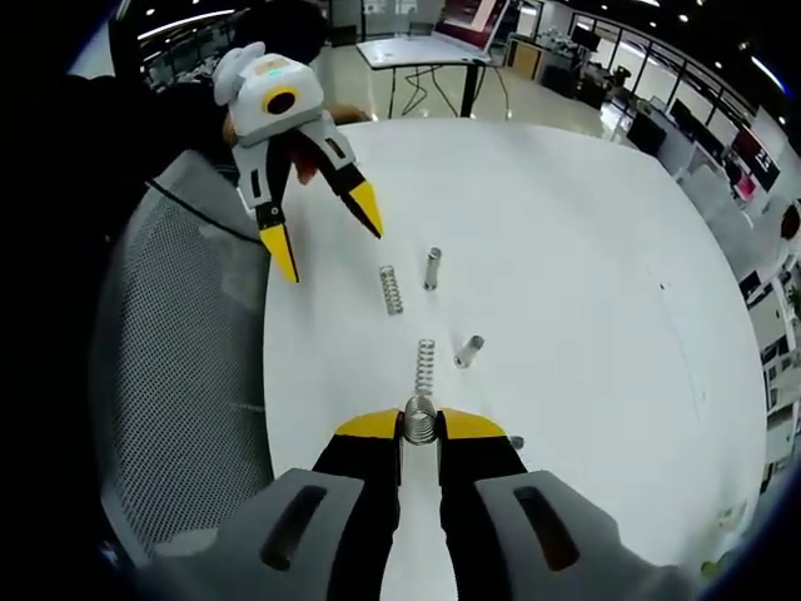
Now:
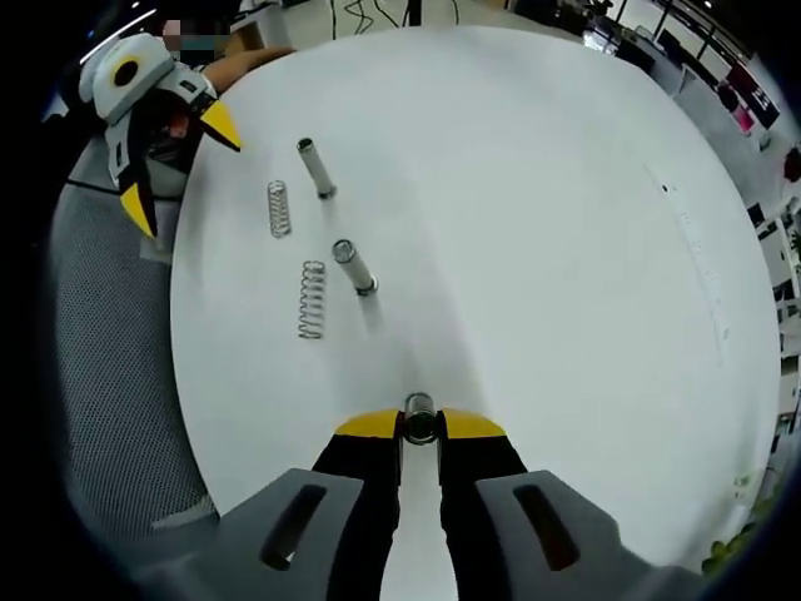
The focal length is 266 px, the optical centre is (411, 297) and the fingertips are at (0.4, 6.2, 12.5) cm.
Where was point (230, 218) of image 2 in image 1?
[341, 284]
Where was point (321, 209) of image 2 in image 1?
[425, 297]
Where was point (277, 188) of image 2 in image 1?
[386, 269]
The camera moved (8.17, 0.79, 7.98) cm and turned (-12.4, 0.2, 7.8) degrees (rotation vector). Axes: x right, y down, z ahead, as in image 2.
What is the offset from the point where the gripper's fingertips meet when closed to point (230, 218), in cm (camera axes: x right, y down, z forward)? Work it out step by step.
Match in image 1: (341, 284)
Lens distortion: too large to triangulate
Depth by eye: about 19.6 cm
Right of the camera: about -16.6 cm
Down from the camera: about -7.3 cm
From the fingertips = (right, down, depth) - fingertips = (-16.6, -7.3, 19.6) - (0.4, 6.2, 12.5) = (-17.0, -13.5, 7.1) cm
Between the fingers? no
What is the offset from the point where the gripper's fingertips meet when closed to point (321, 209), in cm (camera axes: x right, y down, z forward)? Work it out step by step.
Match in image 1: (425, 297)
Lens distortion: too large to triangulate
Depth by eye: about 19.3 cm
Right of the camera: about -7.1 cm
Down from the camera: about -6.9 cm
From the fingertips = (right, down, depth) - fingertips = (-7.1, -6.9, 19.3) - (0.4, 6.2, 12.5) = (-7.5, -13.1, 6.8) cm
Between the fingers? no
